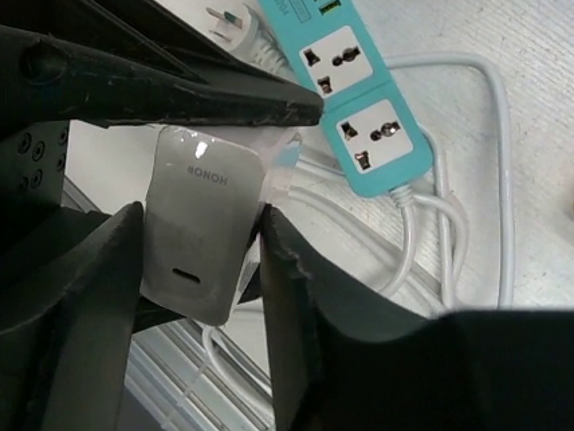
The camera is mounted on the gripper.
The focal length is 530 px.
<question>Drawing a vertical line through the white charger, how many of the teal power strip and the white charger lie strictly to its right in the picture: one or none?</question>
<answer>One.</answer>
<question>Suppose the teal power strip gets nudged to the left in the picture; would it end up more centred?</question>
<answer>Yes.</answer>
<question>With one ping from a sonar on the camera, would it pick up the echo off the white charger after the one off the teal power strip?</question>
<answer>No.</answer>
